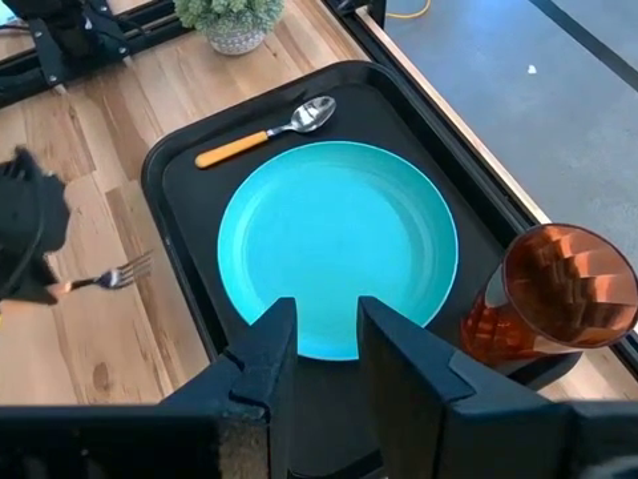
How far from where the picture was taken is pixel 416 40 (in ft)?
6.09

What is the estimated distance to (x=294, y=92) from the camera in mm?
584

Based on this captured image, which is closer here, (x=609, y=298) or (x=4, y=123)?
(x=609, y=298)

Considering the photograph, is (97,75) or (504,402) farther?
(97,75)

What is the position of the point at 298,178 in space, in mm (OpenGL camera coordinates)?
(-26, 73, -524)

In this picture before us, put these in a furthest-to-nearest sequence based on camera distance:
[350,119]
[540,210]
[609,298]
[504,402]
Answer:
1. [350,119]
2. [540,210]
3. [609,298]
4. [504,402]

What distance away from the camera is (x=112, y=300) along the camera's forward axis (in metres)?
0.48

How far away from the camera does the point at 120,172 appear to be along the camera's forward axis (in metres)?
0.55

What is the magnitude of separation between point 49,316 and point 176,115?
0.31 meters

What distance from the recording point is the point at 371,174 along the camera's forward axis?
52.0 cm

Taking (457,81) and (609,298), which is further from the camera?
(457,81)

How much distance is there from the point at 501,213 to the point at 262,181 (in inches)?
10.75

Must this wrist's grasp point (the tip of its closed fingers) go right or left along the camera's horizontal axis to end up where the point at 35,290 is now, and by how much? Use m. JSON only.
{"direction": "left", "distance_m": 0.256}

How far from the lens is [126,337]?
460mm

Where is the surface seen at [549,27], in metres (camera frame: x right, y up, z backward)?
(0.959, 0.887, -1.861)

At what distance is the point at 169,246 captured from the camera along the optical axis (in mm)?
485

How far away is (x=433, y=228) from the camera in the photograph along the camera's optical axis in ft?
1.59

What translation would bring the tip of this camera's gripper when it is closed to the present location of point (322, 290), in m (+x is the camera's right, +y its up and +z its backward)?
(0.000, -0.037, -0.364)

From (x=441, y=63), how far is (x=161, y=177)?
5.160 feet

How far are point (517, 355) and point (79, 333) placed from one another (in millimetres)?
445

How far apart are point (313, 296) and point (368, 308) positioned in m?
0.37

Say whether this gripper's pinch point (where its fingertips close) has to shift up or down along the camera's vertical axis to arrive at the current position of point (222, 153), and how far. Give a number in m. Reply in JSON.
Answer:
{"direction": "up", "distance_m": 0.130}

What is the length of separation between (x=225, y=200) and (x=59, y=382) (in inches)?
10.77

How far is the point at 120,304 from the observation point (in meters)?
0.47

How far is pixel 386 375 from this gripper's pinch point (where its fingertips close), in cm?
2.8

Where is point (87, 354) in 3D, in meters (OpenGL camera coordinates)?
(-0.254, -0.126, -0.451)

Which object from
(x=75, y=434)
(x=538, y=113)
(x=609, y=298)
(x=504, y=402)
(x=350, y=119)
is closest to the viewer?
(x=75, y=434)
